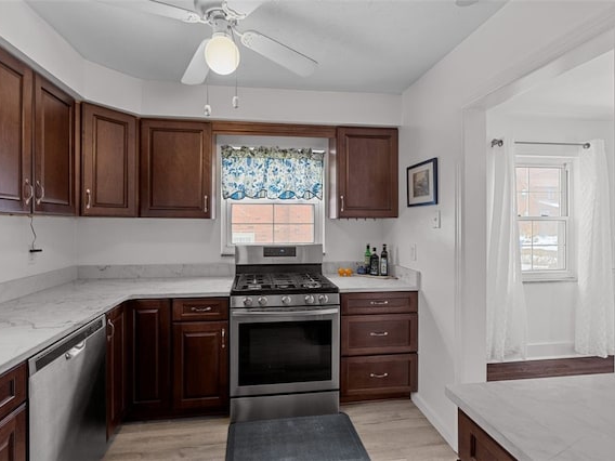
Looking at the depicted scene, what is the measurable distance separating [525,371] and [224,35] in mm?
3657

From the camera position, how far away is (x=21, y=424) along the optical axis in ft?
4.25

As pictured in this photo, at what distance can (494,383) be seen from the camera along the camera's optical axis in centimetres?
109

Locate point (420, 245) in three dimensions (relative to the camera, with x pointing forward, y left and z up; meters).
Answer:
(2.76, -0.84, -0.11)

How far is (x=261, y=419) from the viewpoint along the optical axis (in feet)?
8.30

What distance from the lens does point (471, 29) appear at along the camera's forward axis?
2.07 m

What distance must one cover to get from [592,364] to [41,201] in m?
4.72

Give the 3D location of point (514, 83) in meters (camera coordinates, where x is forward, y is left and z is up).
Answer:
(1.82, -1.01, 0.72)

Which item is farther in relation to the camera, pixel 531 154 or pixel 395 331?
pixel 531 154

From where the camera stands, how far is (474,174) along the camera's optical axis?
86.7 inches

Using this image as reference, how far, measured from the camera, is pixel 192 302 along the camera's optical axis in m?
2.48

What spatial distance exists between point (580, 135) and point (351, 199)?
8.48 ft

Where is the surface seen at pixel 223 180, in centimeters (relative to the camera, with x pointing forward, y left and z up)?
(321, 74, 45)

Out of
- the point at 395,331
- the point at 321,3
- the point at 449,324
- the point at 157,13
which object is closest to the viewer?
the point at 157,13

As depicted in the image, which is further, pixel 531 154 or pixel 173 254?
pixel 531 154

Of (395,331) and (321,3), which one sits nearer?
(321,3)

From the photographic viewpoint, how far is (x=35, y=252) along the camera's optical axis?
235cm

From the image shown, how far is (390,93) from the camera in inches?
121

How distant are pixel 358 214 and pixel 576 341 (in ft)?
8.83

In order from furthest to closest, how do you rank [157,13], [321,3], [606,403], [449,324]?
[449,324] → [321,3] → [157,13] → [606,403]

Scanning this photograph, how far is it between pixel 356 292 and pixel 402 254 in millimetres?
606

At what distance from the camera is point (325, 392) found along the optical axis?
8.63ft

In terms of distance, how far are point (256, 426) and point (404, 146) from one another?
94.7 inches
